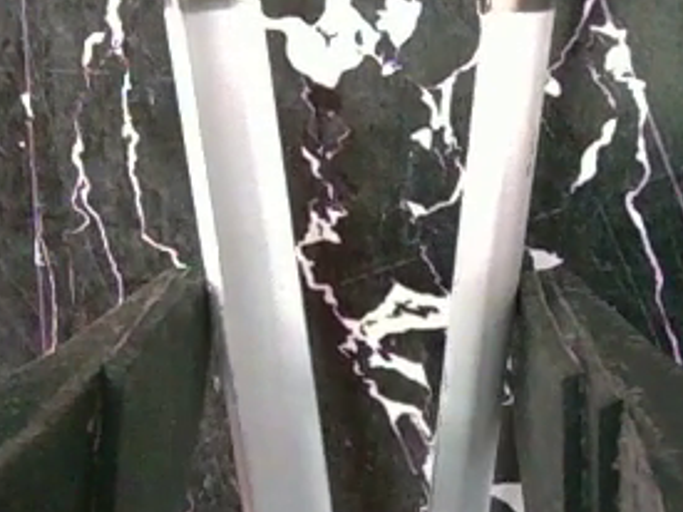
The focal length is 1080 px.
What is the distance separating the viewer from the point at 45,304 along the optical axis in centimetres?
21.6

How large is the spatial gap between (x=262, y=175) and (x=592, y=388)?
0.258 feet

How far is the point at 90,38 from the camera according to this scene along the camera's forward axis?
7.50 inches

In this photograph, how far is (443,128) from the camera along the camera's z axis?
162 mm

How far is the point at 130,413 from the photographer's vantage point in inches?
4.56

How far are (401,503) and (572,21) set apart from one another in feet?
0.29

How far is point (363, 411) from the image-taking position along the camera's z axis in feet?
0.61

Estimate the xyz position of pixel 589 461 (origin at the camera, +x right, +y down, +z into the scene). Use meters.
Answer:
(0.024, 0.019, 0.102)

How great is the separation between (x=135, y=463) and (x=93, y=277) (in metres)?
0.09

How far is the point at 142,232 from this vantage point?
0.20 m

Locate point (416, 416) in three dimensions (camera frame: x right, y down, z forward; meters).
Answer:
(0.013, 0.026, 0.181)

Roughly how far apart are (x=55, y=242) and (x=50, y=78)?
0.03 m

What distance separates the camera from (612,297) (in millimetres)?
158

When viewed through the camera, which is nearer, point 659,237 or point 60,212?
point 659,237

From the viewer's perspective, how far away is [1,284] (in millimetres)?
220

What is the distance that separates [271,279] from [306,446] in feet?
0.10

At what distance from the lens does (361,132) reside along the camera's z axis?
169 millimetres

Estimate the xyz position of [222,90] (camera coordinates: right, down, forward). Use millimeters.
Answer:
(-18, -25, 162)
